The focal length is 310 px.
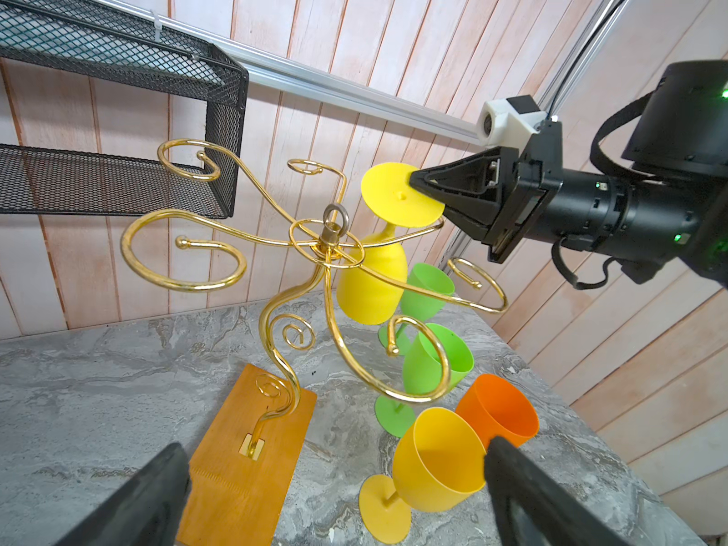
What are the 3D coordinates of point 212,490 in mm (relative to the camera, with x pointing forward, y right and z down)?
(320, -169, 226)

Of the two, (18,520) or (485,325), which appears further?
(485,325)

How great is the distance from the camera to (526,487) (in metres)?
0.077

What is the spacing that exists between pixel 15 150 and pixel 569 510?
0.453m

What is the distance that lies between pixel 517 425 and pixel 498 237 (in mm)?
266

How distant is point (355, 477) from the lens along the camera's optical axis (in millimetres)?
412

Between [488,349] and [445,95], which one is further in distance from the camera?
[488,349]

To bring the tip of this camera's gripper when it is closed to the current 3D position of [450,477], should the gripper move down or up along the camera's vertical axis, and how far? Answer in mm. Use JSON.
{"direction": "down", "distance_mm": 164}

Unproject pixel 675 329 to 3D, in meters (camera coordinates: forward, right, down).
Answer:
(0.640, 0.591, 0.101)

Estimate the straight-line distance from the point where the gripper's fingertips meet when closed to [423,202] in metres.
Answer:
0.209

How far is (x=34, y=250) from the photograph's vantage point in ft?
1.120

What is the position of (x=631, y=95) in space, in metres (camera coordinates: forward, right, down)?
(0.659, 0.519, -0.325)

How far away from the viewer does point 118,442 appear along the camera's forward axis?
330 millimetres

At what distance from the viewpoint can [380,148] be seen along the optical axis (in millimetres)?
574

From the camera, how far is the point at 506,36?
1.911 feet

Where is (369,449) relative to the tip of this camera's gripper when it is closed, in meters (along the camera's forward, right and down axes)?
(0.355, 0.014, 0.192)

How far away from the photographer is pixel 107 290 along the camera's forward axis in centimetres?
41.8

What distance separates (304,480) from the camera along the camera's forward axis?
1.257 ft

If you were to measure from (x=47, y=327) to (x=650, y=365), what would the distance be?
3.505 feet

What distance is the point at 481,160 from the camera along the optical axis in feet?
0.858

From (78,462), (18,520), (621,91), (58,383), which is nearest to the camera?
(18,520)

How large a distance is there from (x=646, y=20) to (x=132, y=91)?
0.880 meters

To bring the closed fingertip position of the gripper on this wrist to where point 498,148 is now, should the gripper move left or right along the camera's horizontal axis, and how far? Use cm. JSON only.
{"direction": "right", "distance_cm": 11.6}

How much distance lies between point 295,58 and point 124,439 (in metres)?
0.495

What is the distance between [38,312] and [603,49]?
108.8cm

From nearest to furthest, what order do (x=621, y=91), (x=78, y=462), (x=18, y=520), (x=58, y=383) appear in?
(x=18, y=520) < (x=78, y=462) < (x=58, y=383) < (x=621, y=91)

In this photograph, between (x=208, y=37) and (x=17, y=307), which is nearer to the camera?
(x=208, y=37)
